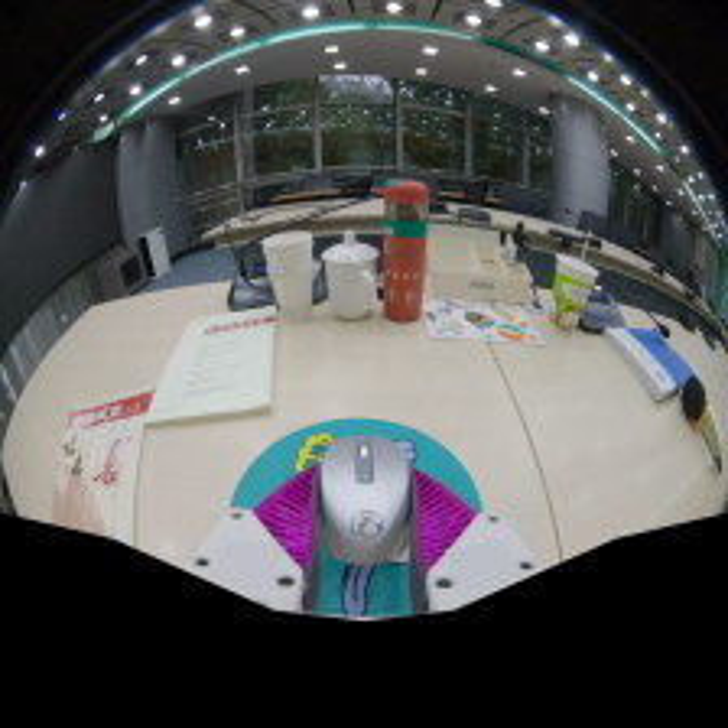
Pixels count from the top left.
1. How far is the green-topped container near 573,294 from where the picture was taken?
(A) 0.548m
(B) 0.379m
(B) 0.379m
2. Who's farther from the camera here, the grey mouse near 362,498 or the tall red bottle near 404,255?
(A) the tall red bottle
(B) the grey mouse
(A) the tall red bottle
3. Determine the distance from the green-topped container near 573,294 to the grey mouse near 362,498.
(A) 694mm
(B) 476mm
(B) 476mm
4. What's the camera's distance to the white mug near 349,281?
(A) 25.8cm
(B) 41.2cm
(B) 41.2cm
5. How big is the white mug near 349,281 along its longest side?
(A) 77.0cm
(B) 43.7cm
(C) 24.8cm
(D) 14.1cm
(D) 14.1cm
